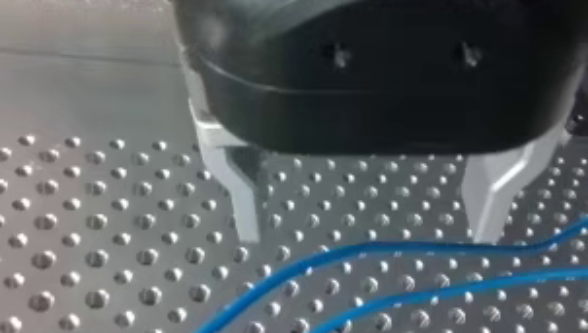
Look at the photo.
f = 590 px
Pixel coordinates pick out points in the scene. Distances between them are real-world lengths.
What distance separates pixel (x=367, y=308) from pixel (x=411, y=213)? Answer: 73 mm
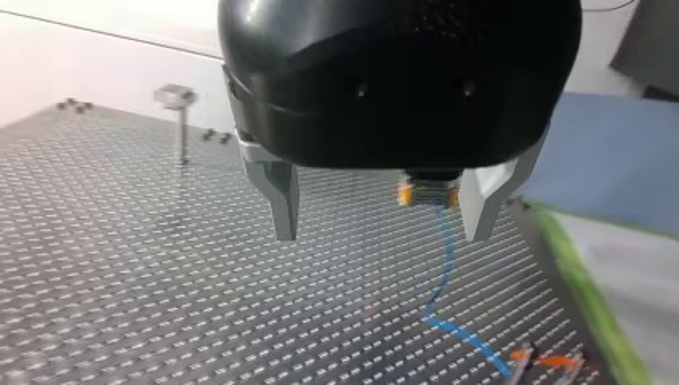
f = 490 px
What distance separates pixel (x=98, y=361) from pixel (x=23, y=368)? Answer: 50 mm
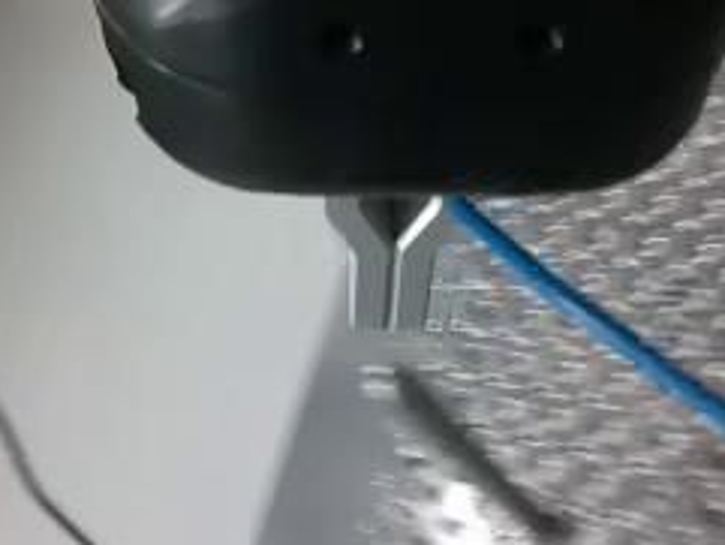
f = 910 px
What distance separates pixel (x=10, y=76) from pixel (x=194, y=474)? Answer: 327 mm
